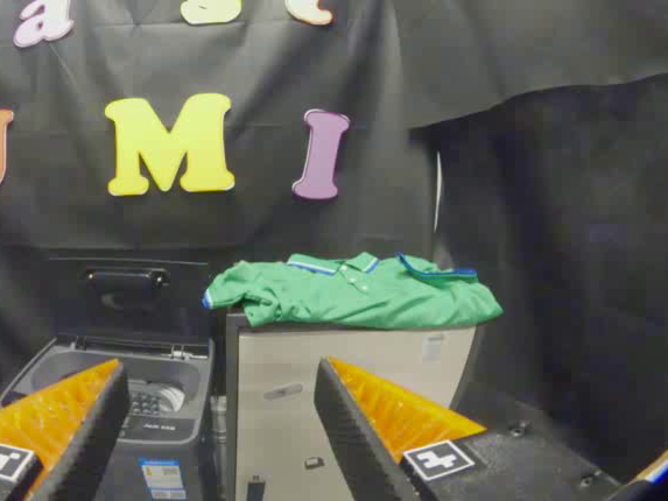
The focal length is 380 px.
<question>Can you tell if the point @ column 159, row 395 is more than 1000 mm away from the camera?</question>
<answer>No</answer>
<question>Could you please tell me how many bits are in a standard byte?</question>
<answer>Eight bits</answer>
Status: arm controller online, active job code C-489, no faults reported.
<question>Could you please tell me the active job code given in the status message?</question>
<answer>The active job code is C-489.</answer>
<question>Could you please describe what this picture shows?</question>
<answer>A gripper with orange-lined fingers faces a green polo shirt lying on a pale cabinet beside an open dark top-loading machine, with colourful letters on a black cloth backdrop.</answer>
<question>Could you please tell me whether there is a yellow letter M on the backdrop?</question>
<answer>Yes, there is.</answer>
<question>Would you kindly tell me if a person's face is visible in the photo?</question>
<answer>No, there is no face visible in the photo.</answer>
